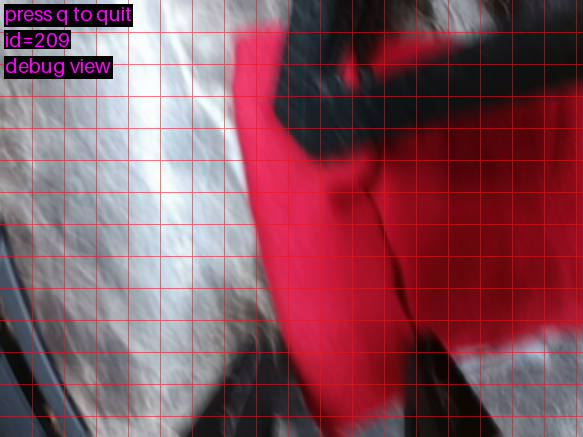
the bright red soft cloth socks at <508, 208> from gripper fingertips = 50 millimetres
